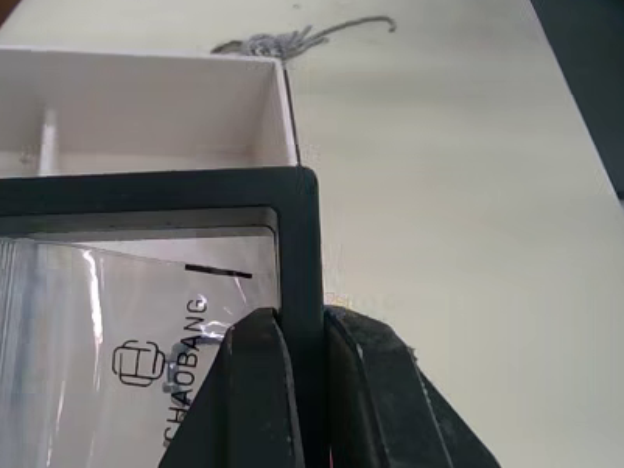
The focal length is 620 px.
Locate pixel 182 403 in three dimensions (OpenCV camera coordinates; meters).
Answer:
(-0.022, 0.029, 0.101)

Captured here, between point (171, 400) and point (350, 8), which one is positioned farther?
point (350, 8)

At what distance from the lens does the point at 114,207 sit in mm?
98

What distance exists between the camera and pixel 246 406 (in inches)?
2.64

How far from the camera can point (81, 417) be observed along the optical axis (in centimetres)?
9.9

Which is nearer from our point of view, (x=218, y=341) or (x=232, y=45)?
(x=218, y=341)

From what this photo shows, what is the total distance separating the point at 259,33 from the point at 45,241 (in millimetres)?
227

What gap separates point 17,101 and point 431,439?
0.635 ft

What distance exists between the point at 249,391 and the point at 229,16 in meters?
0.28

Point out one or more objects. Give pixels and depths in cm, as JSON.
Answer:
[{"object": "black display case", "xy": [92, 411], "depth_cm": 9.9}]

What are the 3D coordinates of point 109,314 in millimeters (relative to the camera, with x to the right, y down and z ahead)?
(-35, 14, 104)

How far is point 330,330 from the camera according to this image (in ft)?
0.31

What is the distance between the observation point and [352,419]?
73 mm

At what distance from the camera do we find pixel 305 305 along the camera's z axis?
9.6cm

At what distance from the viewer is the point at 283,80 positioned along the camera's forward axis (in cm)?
21.2

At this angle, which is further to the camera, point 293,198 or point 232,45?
point 232,45

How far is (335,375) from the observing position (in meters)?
0.09

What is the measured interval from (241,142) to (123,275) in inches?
5.66
